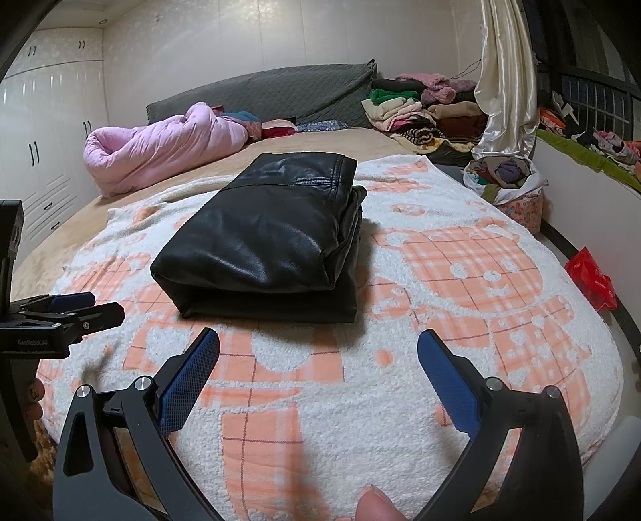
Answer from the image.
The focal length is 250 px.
Q1. Give me the depth of the surface at (502, 232).
A1. 13in

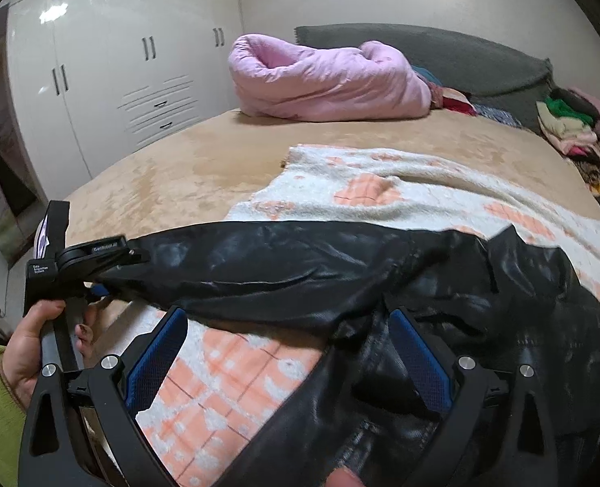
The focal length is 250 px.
Q2. Give me the depth of the surface at (285, 217).
A2. 15in

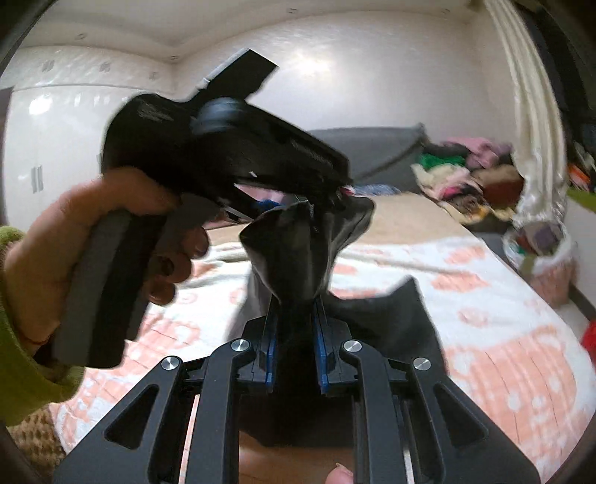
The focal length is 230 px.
Q3. Give me the depth of the surface at (115, 338).
A3. 3in

